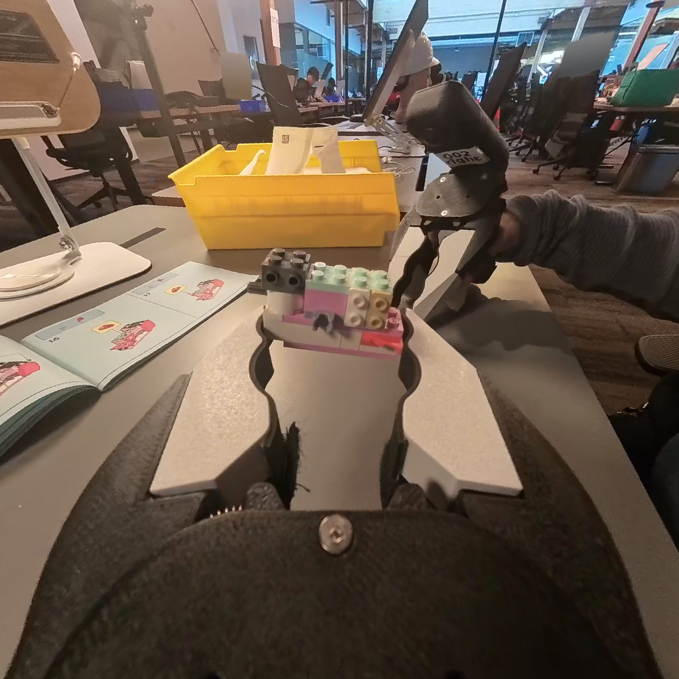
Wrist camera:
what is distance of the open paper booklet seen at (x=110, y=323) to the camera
28.7 centimetres.

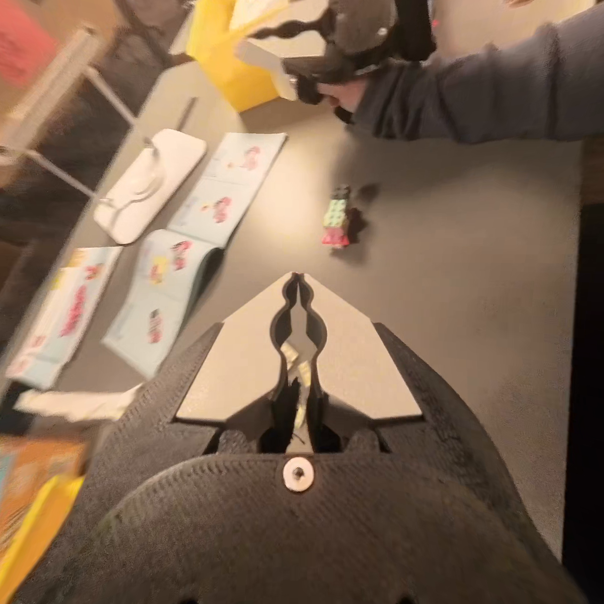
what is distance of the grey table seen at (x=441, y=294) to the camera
23.4 centimetres.

